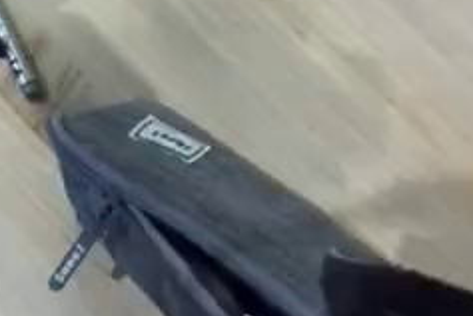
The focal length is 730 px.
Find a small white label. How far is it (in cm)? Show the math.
Position in the image: (154, 133)
Opposite edges: (136, 124), (204, 154)
Span in the image = sqrt((204 - 136)^2 + (154 - 124)^2) = 74 px
Actual span ≈ 3.7 cm
Depth = focal length * actual span / span in the image = 730 * 3.7 / 74 = 36.5 cm
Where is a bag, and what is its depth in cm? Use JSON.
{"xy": [220, 243], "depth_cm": 29.7}
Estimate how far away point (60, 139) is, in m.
0.34
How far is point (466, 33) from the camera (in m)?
0.36
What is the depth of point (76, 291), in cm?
42.0
